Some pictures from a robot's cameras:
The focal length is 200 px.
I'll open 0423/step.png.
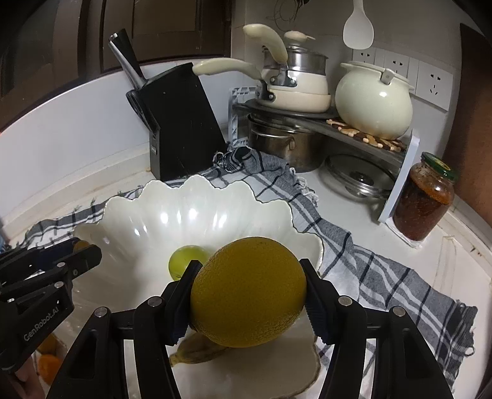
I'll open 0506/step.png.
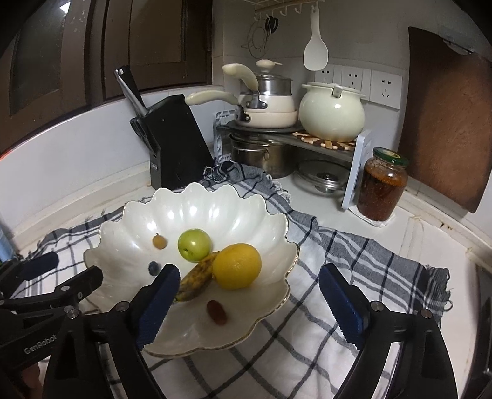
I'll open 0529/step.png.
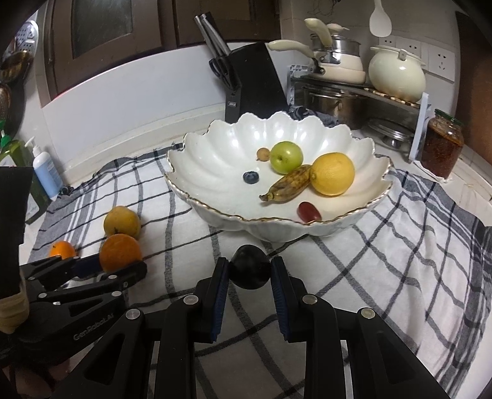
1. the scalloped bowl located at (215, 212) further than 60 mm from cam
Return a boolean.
True
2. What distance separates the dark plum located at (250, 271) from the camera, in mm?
111 mm.
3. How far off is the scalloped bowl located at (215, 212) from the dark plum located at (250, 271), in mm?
55 mm.
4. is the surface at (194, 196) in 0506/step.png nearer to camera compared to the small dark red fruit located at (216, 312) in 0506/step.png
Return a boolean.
False
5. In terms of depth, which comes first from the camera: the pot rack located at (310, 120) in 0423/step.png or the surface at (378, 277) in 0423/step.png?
The surface at (378, 277) in 0423/step.png.
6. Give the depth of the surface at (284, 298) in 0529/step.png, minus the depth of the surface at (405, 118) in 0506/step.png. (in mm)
-236 mm.
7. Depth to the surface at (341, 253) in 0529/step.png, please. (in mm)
180 mm.
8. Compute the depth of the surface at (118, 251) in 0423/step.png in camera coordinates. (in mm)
209 mm.
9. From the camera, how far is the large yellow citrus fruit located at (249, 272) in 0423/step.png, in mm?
75 mm.
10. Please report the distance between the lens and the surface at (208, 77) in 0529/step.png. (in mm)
458 mm.
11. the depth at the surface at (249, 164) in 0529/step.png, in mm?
320 mm.
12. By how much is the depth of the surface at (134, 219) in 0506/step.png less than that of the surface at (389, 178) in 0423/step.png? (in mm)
56 mm.
